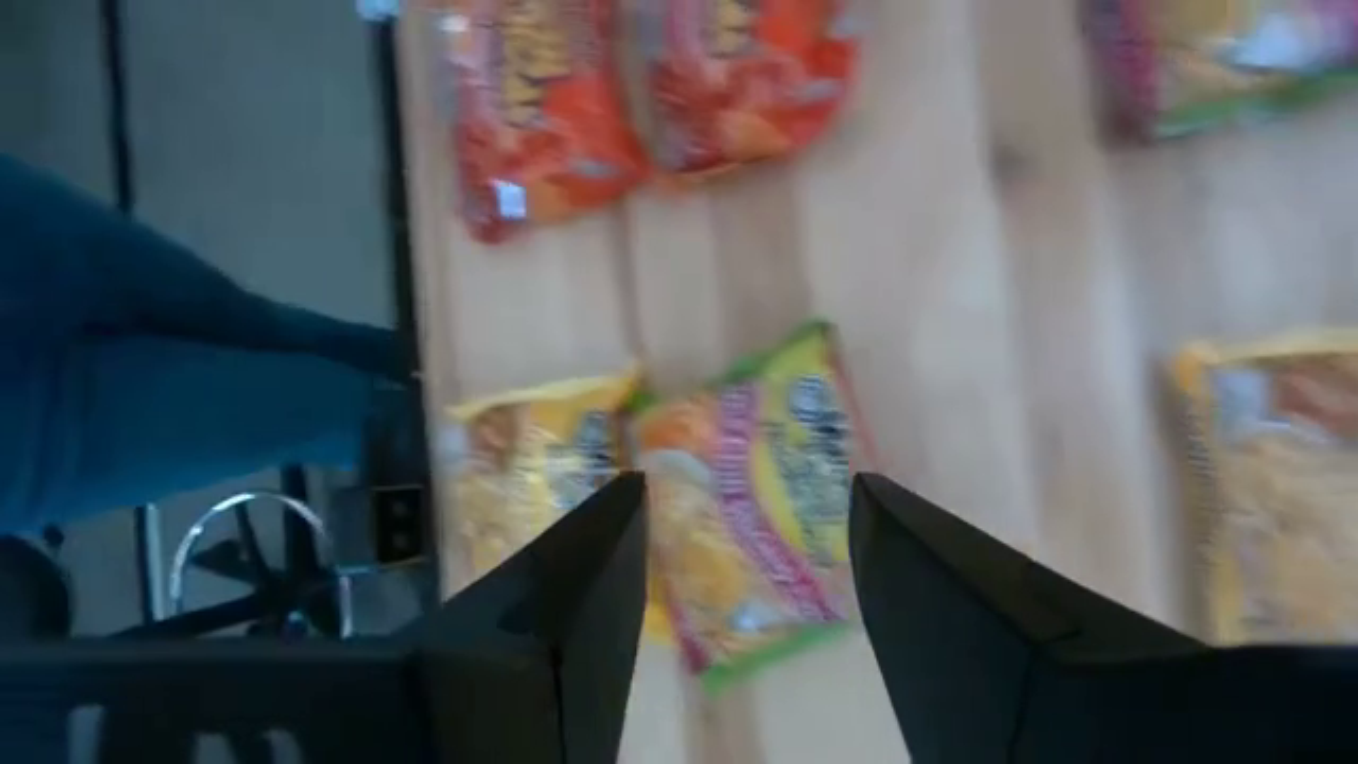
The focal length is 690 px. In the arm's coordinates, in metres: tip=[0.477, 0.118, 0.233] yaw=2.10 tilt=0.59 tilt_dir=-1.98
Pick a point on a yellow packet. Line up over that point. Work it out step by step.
Yellow packet: pixel (1265, 391)
Where the gripper would land: (891, 476)
Error right in the image ≈ 0.135 m
Error up in the image ≈ 0.033 m
Image right, in the arm's axes = (cos(yaw), sin(yaw)) = (cos(2.10), sin(2.10)) = (-0.505, 0.863)
Image up, in the arm's axes = (-sin(yaw), cos(yaw)) = (-0.863, -0.505)
Move = error right × image right + error up × image up = 0.135 × (-0.505, 0.863) + 0.033 × (-0.863, -0.505) = (-0.097, 0.100) m
Target = tip + move = (0.477, 0.118) + (-0.097, 0.100) = (0.380, 0.218) m
Distance to move = √((-0.097)² + 0.100²) = 0.139 m
Lined up to begin with (within 0.02 m)? 0.139 ≥ 0.02, so no
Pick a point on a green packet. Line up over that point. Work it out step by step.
Green packet: pixel (752, 446)
Where the gripper would land: (891, 476)
Error right in the image ≈ -0.056 m
Error up in the image ≈ 0.014 m
Image right, in the arm's axes = (cos(yaw), sin(yaw)) = (cos(2.10), sin(2.10)) = (-0.505, 0.863)
Image up, in the arm's axes = (-sin(yaw), cos(yaw)) = (-0.863, -0.505)
Move = error right × image right + error up × image up = -0.056 × (-0.505, 0.863) + 0.014 × (-0.863, -0.505) = (0.016, -0.055) m
Target = tip + move = (0.477, 0.118) + (0.016, -0.055) = (0.493, 0.063) m
Distance to move = √(0.016² + (-0.055)²) = 0.057 m
Lined up to begin with (within 0.02 m)? 0.057 ≥ 0.02, so no
